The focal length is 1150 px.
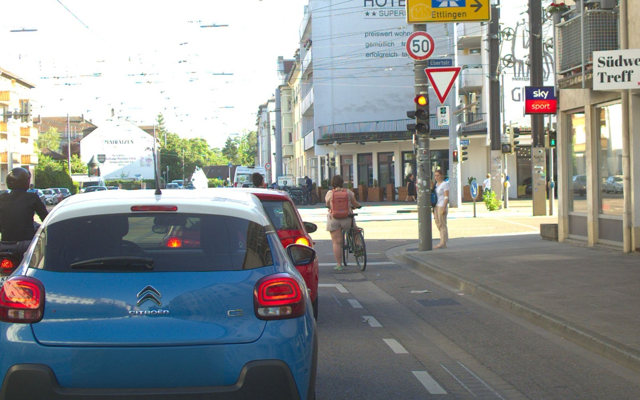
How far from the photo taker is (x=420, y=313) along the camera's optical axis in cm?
1370

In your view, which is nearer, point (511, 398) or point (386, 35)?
point (511, 398)

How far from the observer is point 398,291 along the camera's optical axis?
1647 centimetres

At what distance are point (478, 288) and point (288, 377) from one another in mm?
10148

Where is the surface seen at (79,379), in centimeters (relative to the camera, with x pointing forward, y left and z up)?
(551, 115, -85)

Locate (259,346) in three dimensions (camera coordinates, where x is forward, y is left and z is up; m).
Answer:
(5.61, 0.30, -0.71)

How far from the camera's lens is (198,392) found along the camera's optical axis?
5.56 meters

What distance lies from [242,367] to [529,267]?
41.4 feet

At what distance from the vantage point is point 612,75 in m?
17.8

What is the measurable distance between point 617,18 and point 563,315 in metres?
8.66

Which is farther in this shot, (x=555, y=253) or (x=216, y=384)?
(x=555, y=253)

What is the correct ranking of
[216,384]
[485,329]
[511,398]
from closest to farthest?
[216,384], [511,398], [485,329]

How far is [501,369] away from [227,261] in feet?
14.0

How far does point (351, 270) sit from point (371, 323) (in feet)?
25.6

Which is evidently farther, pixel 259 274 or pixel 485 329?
pixel 485 329

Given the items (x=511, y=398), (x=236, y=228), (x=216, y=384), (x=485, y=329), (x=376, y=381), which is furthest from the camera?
(x=485, y=329)

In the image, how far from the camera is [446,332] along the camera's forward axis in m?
11.9

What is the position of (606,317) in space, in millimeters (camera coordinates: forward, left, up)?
(11507, -2853, -1165)

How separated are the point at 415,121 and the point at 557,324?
207 feet

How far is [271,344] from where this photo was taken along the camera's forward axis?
5.64m

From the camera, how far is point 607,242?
830 inches

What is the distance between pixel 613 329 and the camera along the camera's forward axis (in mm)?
10588

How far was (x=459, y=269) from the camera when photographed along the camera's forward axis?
18.1m
